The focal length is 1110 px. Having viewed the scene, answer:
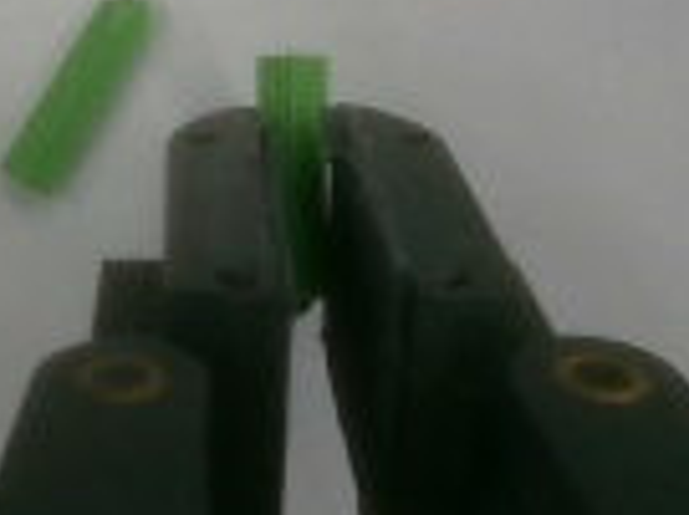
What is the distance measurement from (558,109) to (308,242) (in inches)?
1.98

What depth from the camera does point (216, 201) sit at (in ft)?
0.27

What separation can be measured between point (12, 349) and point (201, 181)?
52 mm

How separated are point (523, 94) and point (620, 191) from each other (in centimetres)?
1.6

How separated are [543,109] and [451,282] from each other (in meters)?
0.06

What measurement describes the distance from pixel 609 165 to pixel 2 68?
0.07m

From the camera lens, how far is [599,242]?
13.4cm

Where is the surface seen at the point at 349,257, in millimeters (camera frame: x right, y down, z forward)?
(0, 0, 88)

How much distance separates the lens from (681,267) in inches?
5.34

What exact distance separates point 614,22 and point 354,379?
0.07 metres

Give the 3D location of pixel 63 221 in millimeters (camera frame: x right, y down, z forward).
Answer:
(-33, -4, 126)

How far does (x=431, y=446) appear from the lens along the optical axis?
0.08 meters

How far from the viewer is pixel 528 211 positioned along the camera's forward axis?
0.13 m

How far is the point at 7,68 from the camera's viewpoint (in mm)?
125

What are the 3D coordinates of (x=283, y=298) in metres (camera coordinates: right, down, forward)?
(-0.004, 0.003, 0.075)

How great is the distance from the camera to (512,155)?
0.435 ft

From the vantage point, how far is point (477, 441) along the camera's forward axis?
7.7 centimetres

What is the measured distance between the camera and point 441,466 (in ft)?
0.26
